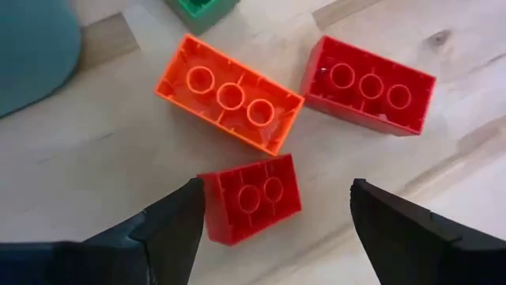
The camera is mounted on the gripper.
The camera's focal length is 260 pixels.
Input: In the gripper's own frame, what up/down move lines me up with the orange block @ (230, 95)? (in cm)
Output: The TCP, moving up or down in gripper coordinates to center on the orange block @ (230, 95), needs to go 3.6 cm up.
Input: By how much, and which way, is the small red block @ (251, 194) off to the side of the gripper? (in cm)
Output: The left/right displacement of the small red block @ (251, 194) relative to the tool tip is 1.2 cm to the left.
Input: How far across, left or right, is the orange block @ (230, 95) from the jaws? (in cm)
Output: The arm's lateral step to align the jaws with the orange block @ (230, 95) is 2.2 cm to the left.
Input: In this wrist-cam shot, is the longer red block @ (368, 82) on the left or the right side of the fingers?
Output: For alignment with the longer red block @ (368, 82), the direction of travel is right.
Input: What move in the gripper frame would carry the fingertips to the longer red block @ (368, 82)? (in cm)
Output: The TCP reaches the longer red block @ (368, 82) after a tool-frame translation of 4.8 cm to the right, 4.1 cm up and 3.9 cm forward.
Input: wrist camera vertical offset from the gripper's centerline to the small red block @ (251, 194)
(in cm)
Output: Viewed through the wrist-mounted camera, the small red block @ (251, 194) is displaced vertically from the gripper's boresight by 0.7 cm down.
